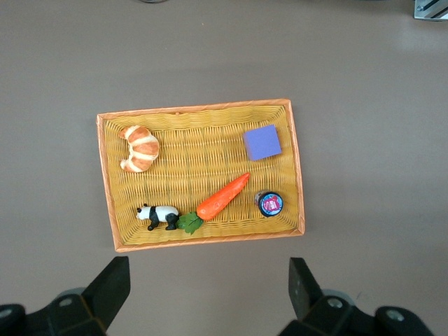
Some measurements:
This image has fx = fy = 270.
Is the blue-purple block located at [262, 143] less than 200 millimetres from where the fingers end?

Nope.

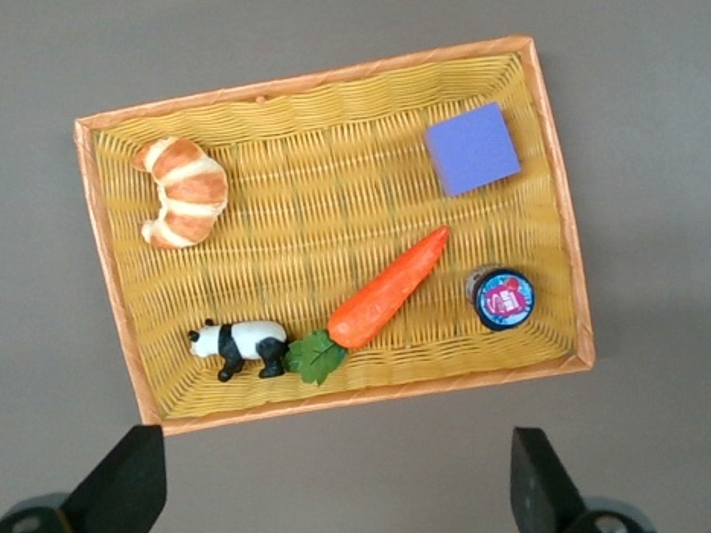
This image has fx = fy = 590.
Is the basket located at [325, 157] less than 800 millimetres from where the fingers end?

Yep.

